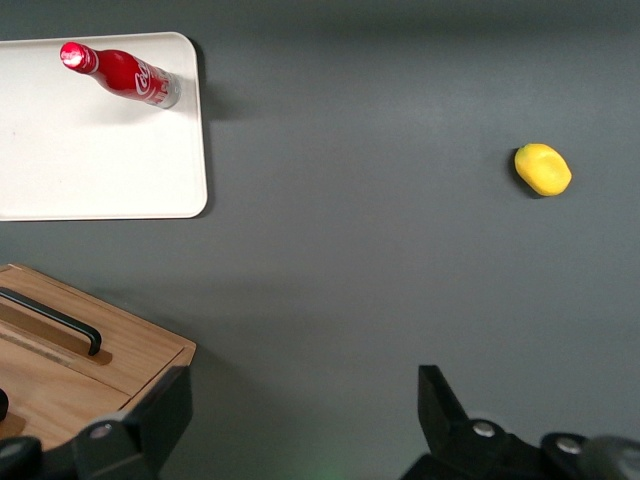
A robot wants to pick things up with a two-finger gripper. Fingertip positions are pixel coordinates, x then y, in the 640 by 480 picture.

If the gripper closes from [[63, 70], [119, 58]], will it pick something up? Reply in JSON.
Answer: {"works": true}

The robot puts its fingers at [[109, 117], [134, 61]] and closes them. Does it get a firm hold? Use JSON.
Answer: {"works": false, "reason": "misses"}

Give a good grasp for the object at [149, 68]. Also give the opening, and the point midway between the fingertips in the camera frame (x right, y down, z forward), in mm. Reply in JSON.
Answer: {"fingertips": [[82, 92], [104, 35]], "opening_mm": 67, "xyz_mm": [-253, -193, 418]}

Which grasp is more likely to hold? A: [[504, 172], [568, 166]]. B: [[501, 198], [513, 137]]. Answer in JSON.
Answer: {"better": "A", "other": "slips"}

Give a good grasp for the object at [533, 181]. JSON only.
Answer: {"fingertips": [[532, 201], [542, 139]]}

